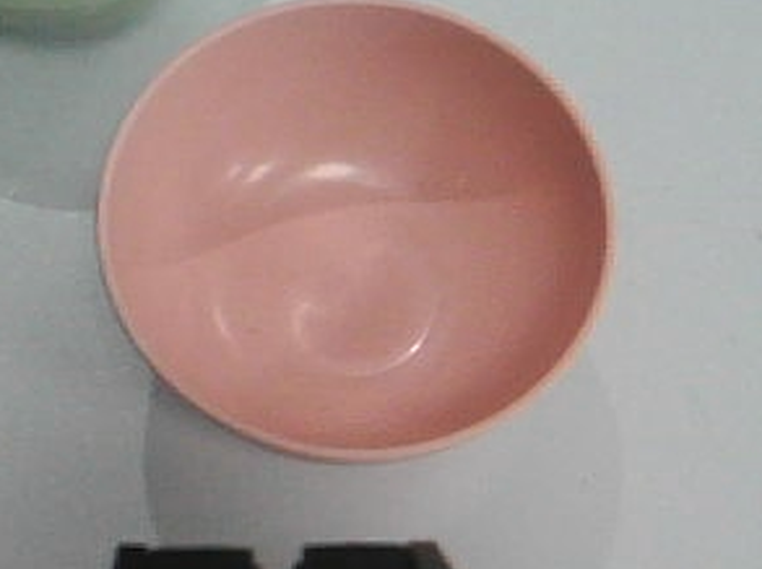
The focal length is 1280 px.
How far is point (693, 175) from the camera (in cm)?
40.4
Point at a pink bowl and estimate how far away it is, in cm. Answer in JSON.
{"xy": [357, 196], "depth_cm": 39.2}
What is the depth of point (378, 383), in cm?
36.8
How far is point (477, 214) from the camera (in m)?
0.385
